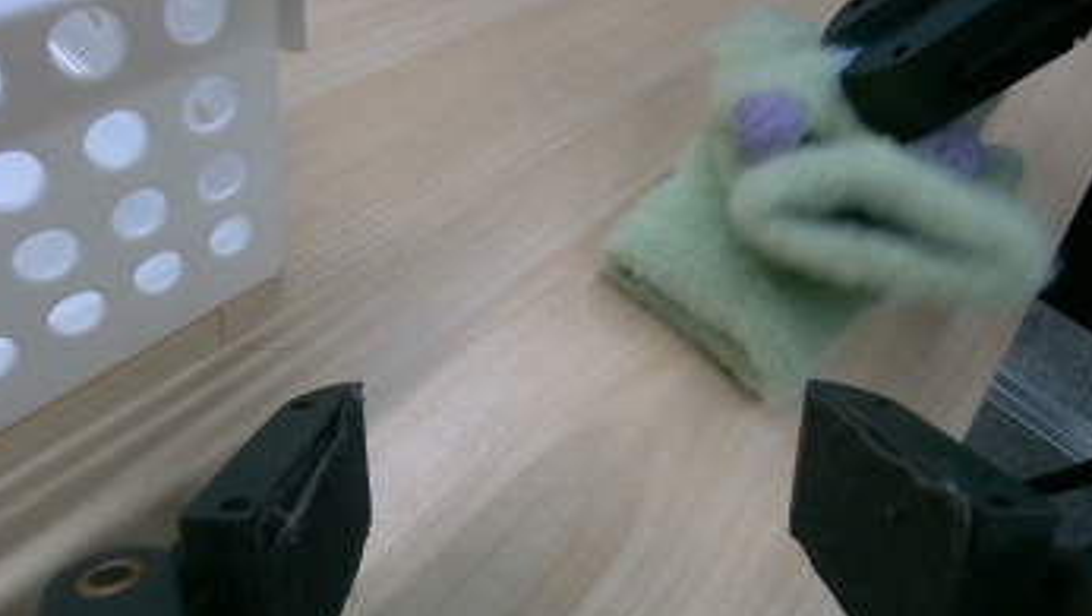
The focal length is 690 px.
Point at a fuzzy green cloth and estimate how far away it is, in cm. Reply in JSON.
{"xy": [812, 222], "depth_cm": 14.1}
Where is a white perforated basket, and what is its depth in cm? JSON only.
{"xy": [71, 187], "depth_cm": 9.7}
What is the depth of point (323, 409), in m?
0.09
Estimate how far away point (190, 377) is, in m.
0.14
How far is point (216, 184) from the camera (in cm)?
11.8
